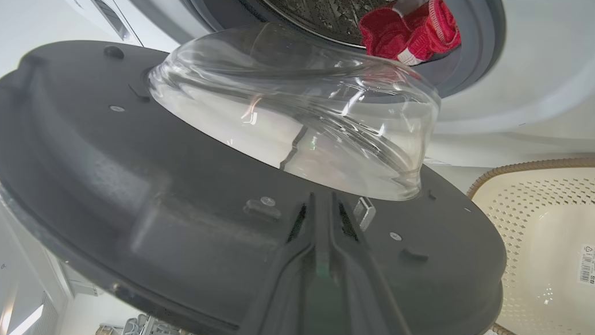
1. Could you estimate how far the surface at [561, 157] is from the camera? In cm, please.
Approximately 34 cm.
2. distance the surface at [503, 226] and the surface at [525, 155]
In cm, please.
It's about 11 cm.
3. Need depth of the surface at [553, 48] from the camera. In cm, please.
Approximately 19 cm.
4. What is the direct line distance between the surface at [566, 328] and the surface at [553, 48]? In cm, please.
approx 42 cm
5. Measure the surface at [350, 10] to the surface at [561, 309], straight line. In cm, please.
That's roughly 57 cm.
6. Tell me the distance from the viewpoint to the surface at [350, 10]. In cm, please.
The surface at [350, 10] sits about 44 cm away.
